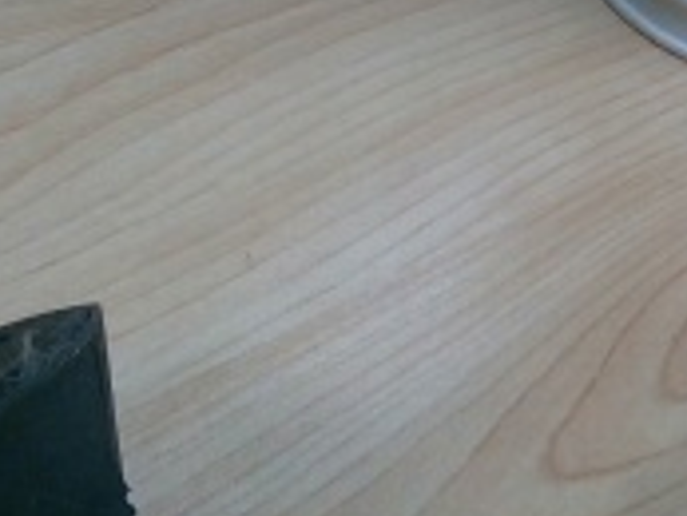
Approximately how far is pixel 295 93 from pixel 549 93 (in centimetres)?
5.8

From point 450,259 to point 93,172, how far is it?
0.07 m

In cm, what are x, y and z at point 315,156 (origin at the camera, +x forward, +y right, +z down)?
(17.2, -0.5, -2.0)

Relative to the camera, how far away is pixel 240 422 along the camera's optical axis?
0.13 meters

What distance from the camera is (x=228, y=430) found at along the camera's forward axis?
130mm

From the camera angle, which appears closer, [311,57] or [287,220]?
[287,220]

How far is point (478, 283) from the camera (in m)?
0.15

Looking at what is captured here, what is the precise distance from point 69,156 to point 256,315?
0.05 m

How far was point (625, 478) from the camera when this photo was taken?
13.1cm

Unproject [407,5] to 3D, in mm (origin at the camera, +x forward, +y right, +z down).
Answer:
(210, 16, -60)

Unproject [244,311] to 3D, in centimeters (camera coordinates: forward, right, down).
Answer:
(14.5, -1.6, 0.9)

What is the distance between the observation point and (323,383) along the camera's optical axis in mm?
138

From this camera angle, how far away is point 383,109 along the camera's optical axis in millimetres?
183

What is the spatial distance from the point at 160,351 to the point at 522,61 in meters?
0.11

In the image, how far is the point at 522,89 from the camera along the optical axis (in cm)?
19.4

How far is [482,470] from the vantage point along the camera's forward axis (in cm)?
13.0

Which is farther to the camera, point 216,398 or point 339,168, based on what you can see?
point 339,168

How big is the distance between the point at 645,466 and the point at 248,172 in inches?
3.51

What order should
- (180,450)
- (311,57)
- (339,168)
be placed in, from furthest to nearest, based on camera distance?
(311,57), (339,168), (180,450)

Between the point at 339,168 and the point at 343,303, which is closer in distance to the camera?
the point at 343,303

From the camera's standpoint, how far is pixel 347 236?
0.16 m

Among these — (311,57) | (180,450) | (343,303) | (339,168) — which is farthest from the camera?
(311,57)

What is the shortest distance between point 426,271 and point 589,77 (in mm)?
77
